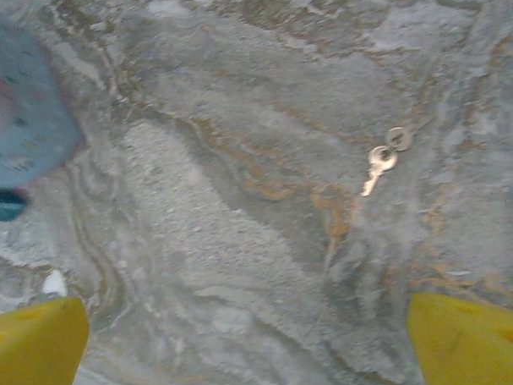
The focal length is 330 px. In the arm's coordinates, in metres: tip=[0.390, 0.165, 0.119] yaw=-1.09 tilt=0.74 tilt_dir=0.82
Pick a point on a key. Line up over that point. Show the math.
Key: pixel (381, 162)
Spot straight below the gripper: (298, 289)
Error right in the picture: about 0.052 m
Error up in the picture: about 0.069 m
Picture right, in the arm's axes = (cos(yaw), sin(yaw)) = (cos(-1.09), sin(-1.09)) = (0.462, -0.887)
Picture up, in the arm's axes = (-sin(yaw), cos(yaw)) = (0.887, 0.462)
Move = error right * picture right + error up * picture up = 0.052 * (0.462, -0.887) + 0.069 * (0.887, 0.462) = (0.085, -0.014) m
New position = tip + move = (0.390, 0.165) + (0.085, -0.014) = (0.475, 0.151) m
Distance to move = sqrt(0.085^2 + (-0.014)^2) = 0.086 m
Already lined up (within 0.02 m)? 0.086 >= 0.02, so no
